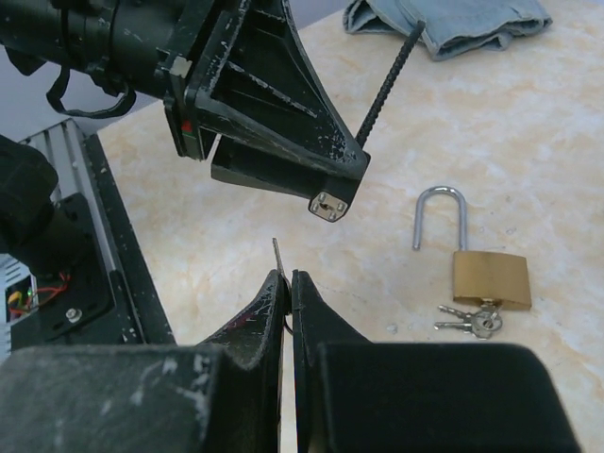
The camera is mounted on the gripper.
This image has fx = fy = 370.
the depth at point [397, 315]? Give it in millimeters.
310 millimeters.
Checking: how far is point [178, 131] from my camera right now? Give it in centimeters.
About 18.2 centimeters from the camera.
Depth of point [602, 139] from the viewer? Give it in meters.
I'd say 0.377 meters.
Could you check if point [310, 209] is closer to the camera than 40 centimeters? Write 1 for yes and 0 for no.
1
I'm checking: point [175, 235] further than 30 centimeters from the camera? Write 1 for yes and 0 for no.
1
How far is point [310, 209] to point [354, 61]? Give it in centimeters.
My estimate is 43.0 centimeters.
